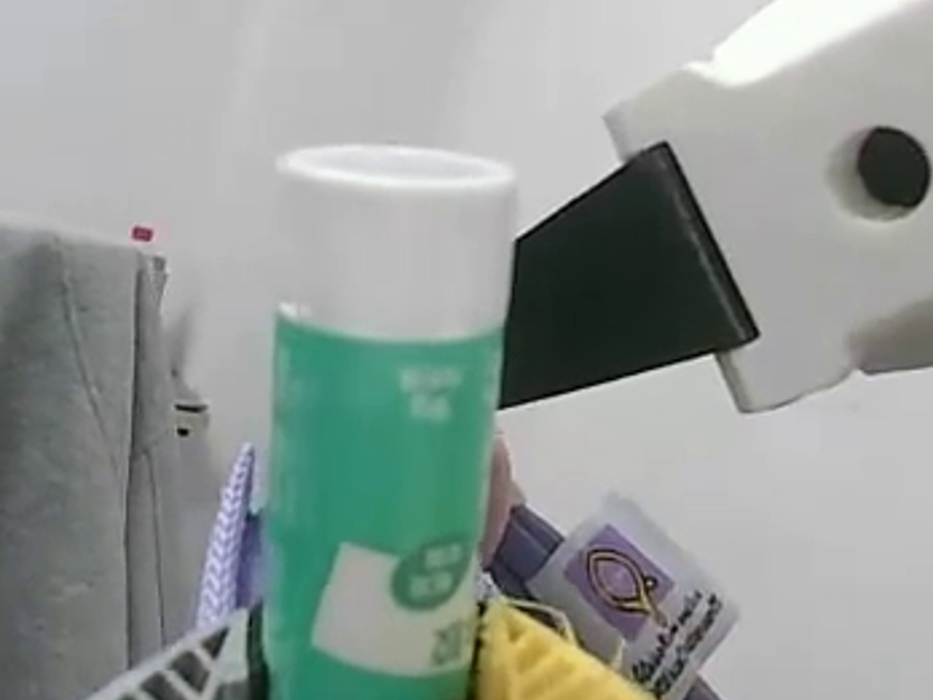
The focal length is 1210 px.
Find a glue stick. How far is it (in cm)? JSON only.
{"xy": [395, 234], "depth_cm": 9.3}
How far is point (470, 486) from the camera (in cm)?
10.2
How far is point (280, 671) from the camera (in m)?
0.107
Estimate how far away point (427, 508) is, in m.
0.099
